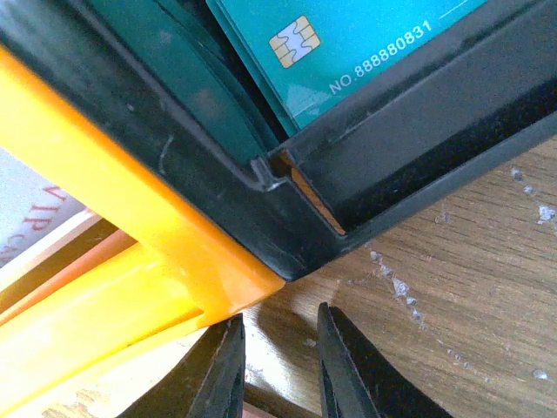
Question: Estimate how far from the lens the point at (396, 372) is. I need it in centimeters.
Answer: Maybe 6.0 centimeters.

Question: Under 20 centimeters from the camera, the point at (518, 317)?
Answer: Yes.

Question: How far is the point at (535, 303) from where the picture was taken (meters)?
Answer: About 0.081 meters.

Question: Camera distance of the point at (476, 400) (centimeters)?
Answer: Estimated at 8.5 centimeters.

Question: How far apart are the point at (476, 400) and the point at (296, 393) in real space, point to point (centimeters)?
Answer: Around 4.8 centimeters.

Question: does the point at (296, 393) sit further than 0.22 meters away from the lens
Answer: No.

